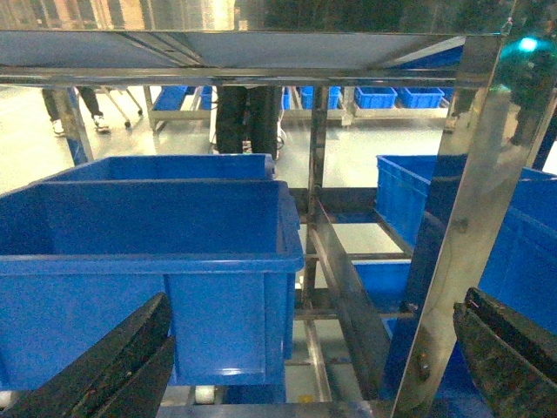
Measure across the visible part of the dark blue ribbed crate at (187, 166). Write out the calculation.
Actual size ≈ 50.0 cm
Edge pixels: (68, 168), (273, 166)
Size in the image = √((273 - 68)² + (168 - 166)²) = 205 px
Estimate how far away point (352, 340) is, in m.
0.541
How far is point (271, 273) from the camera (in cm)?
35.9
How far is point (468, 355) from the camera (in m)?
0.098
